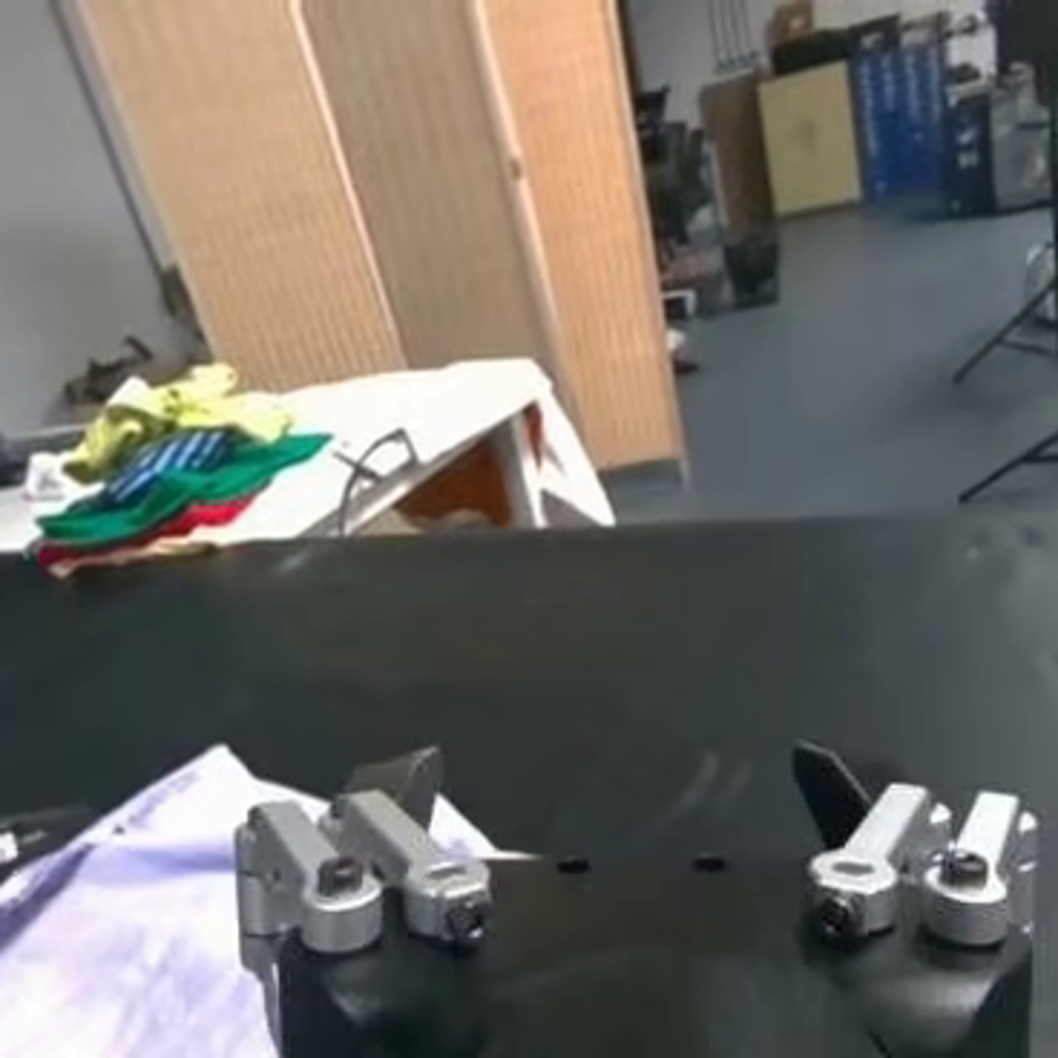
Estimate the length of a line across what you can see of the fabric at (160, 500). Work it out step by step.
Physical size ≈ 31.6 cm
Opposite edges: (48, 542), (325, 439)
Size in the image = sqrt((325 - 48)^2 + (542 - 439)^2) = 296 px
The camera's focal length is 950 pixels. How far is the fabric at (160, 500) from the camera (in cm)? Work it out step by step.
Distance from the camera = focal length * physical size / size in the image = 950 * 31.6 / 296 = 101.4 cm
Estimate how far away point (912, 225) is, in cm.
577.6
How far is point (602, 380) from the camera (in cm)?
280.4
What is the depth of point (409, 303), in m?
2.51
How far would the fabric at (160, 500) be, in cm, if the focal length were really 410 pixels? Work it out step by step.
Distance from the camera = focal length * physical size / size in the image = 410 * 31.6 / 296 = 43.8 cm
